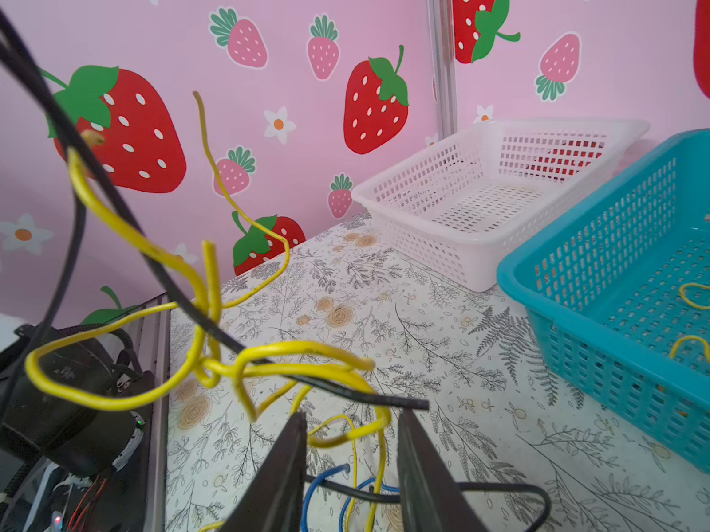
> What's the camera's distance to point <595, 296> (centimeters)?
Roughly 31.2 cm from the viewpoint.
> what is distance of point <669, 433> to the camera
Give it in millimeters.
Roughly 202 mm from the viewpoint.
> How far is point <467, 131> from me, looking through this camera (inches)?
Approximately 22.3 in.
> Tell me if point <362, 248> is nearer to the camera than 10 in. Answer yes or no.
no
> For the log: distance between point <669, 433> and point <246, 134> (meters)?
The distance is about 0.635 m.
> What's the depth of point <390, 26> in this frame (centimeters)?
60.4 cm, roughly.
